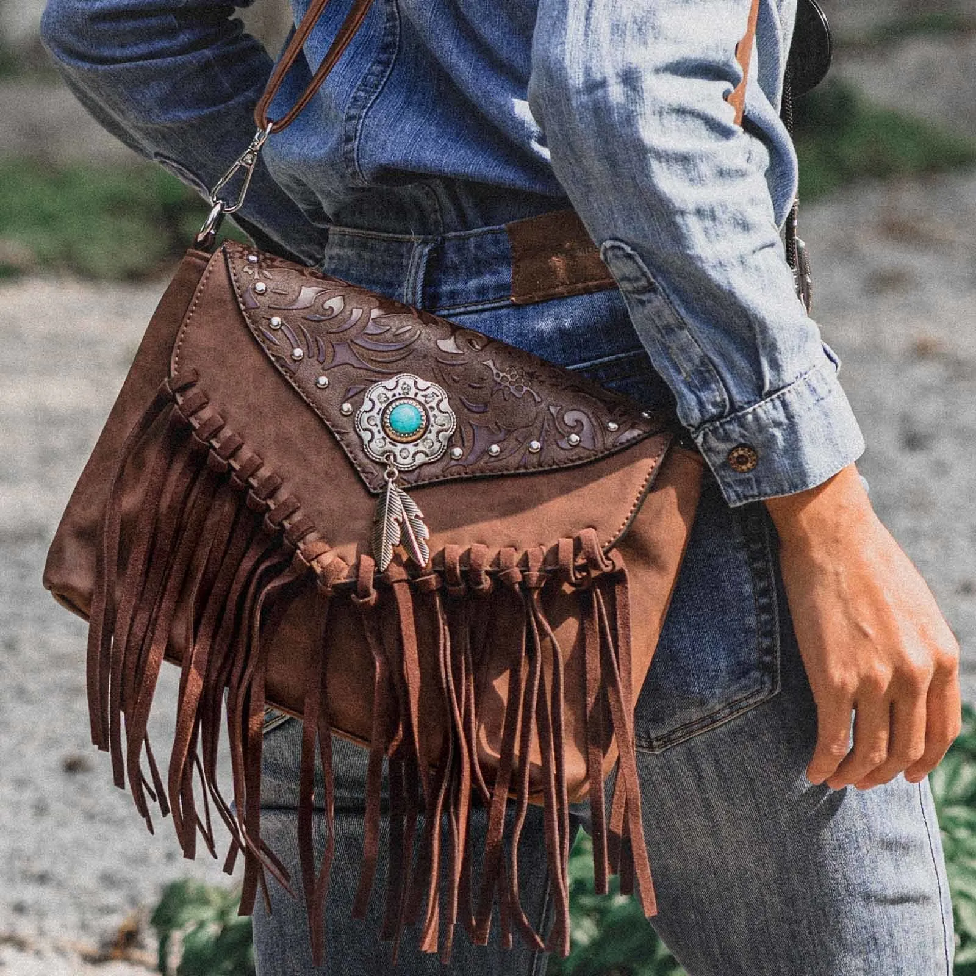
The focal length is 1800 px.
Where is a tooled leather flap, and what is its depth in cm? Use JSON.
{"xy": [423, 383], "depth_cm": 81.7}
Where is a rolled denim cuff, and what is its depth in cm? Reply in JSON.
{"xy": [783, 439], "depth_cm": 75.4}
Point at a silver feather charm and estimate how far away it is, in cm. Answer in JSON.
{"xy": [398, 526], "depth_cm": 79.7}
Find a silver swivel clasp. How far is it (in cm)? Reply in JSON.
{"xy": [238, 201], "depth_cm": 89.4}
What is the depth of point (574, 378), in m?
0.81
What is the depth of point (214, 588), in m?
0.81
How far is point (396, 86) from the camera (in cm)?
82.3
